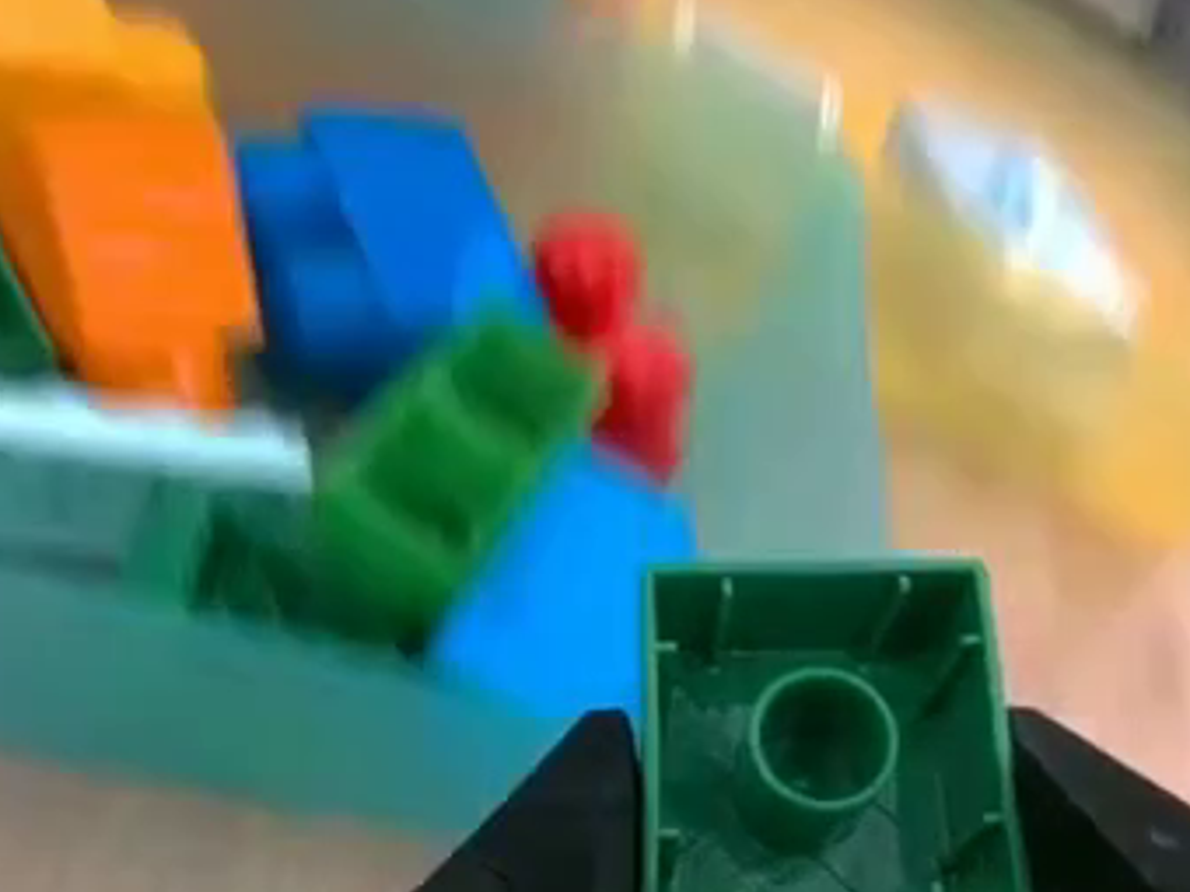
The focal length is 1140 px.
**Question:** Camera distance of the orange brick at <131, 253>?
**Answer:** Roughly 19.3cm

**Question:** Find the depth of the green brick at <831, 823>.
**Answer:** Roughly 9.9cm

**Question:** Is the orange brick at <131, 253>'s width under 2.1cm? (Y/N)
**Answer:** N

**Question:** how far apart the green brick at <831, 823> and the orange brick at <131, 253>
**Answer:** Roughly 16.4cm

